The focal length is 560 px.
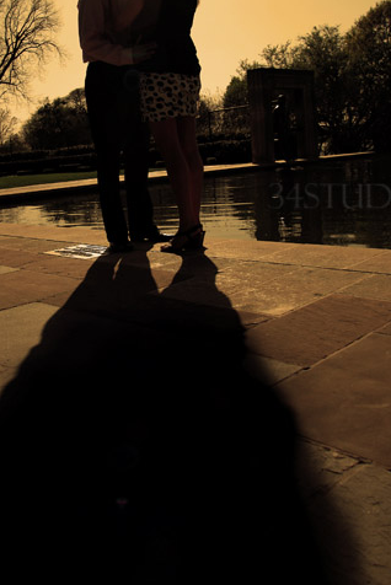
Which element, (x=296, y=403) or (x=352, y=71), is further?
(x=352, y=71)

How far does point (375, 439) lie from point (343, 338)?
0.60 m

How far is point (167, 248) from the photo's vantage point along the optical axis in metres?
3.56

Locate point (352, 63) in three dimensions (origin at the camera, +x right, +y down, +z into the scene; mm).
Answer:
(9009, -13441, 32525)

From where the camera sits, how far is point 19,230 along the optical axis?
486 cm

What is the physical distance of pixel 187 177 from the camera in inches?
135

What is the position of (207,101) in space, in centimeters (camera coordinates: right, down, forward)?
(88, -1520, 4311)

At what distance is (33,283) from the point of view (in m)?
2.81

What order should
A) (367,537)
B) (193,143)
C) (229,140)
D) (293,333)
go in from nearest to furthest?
(367,537), (293,333), (193,143), (229,140)

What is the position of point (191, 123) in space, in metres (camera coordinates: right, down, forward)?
(-0.03, -1.08, 3.46)

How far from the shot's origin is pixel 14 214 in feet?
24.8

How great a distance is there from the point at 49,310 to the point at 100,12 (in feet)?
6.52

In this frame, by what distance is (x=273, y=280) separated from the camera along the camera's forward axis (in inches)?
103

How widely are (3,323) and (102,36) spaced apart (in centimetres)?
202

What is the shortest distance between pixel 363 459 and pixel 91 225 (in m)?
4.73

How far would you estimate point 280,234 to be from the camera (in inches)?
187

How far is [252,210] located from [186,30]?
3.16 metres

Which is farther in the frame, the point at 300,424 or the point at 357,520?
the point at 300,424

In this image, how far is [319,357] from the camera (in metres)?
1.69

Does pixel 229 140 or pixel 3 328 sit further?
pixel 229 140

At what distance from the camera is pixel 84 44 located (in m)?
3.23

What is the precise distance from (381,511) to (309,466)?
0.51 feet

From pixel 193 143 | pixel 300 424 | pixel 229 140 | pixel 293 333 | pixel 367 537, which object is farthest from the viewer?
pixel 229 140
